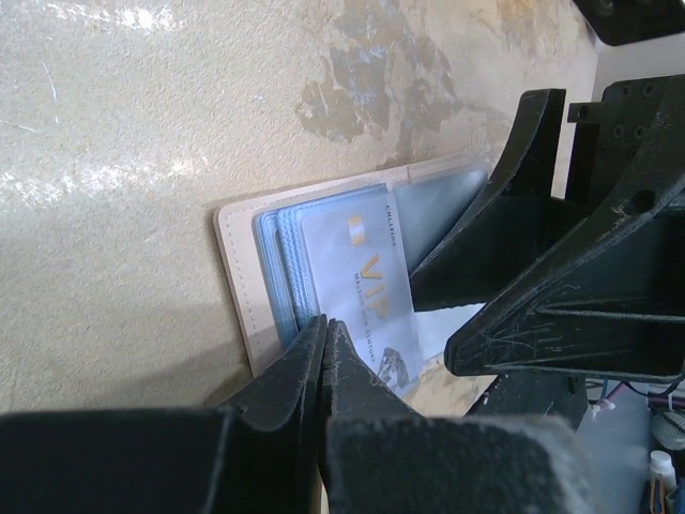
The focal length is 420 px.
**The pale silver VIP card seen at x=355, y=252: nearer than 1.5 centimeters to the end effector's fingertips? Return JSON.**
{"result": false}

